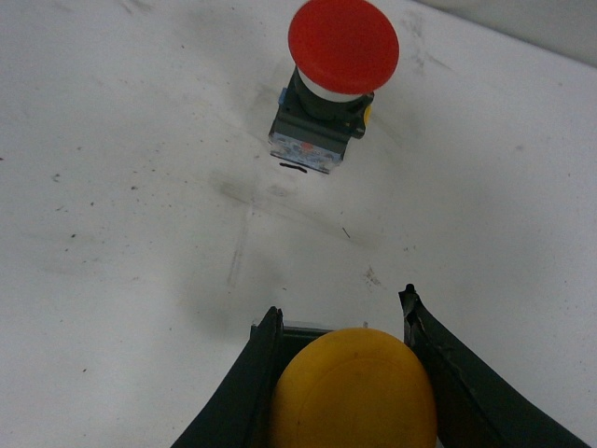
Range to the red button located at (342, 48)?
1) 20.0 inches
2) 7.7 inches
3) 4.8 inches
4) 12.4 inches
3
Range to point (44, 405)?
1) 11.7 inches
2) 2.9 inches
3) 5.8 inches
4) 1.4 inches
3
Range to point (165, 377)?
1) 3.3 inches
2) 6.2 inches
2
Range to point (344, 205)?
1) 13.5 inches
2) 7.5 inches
2
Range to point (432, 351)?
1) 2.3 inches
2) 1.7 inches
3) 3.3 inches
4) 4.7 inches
3
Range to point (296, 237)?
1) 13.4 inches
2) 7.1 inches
2
